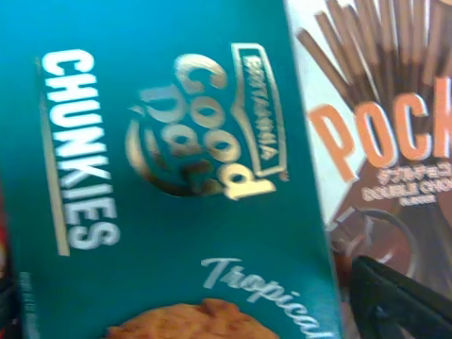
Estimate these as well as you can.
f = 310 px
- How far must the arm move sideways so the gripper is aligned with the brown Pocky box at (410, 123)? No need to be exact.
- Right: 0.07 m
- For the gripper to line up with the brown Pocky box at (410, 123), what vertical move in the gripper's own frame is needed? No need to be exact.
- Up: 0.04 m
- Is the brown Pocky box at (410, 123) beyond where the jaws end up after a 0.01 m advance along their pointing direction?
- Yes
